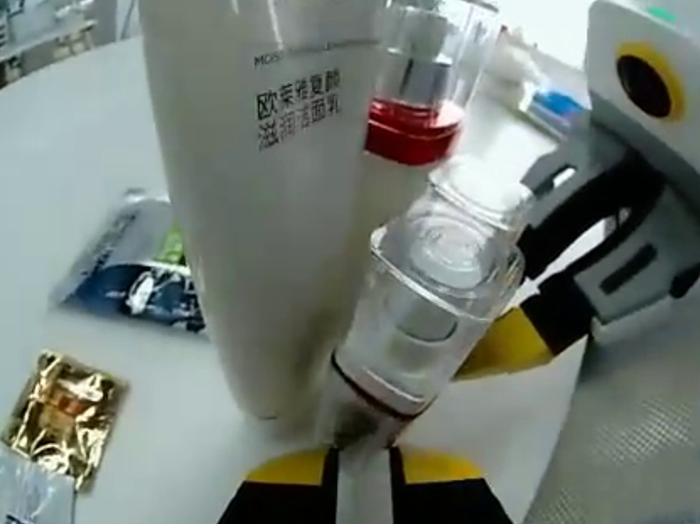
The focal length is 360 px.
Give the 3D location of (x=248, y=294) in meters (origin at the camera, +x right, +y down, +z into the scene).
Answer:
(-0.020, 0.006, 0.069)

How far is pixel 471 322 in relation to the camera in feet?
0.21

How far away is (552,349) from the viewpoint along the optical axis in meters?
0.11

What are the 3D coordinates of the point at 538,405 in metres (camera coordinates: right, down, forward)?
(0.111, 0.082, 0.176)

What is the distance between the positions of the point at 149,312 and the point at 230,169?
0.16m

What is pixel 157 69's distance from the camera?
0.04 meters

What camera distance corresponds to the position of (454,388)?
0.18m

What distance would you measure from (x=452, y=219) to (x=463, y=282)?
1.3cm

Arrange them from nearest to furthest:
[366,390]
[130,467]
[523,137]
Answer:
1. [366,390]
2. [130,467]
3. [523,137]

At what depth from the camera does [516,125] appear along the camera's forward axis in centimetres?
54.5

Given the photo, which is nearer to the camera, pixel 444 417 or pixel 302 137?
pixel 302 137

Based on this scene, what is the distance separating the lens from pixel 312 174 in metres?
0.06

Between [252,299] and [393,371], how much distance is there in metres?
0.03

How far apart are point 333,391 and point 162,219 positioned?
19.4 cm

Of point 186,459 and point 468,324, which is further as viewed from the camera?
point 186,459

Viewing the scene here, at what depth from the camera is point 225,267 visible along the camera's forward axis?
62 mm

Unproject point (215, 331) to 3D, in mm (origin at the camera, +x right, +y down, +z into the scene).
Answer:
(-32, 16, 79)

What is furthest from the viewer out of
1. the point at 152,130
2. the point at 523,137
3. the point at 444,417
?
the point at 523,137

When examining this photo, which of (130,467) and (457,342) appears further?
(130,467)

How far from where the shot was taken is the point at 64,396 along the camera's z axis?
12.8 cm

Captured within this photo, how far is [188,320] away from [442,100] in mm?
158

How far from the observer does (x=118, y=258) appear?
0.19 m

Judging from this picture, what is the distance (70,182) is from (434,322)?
330 millimetres
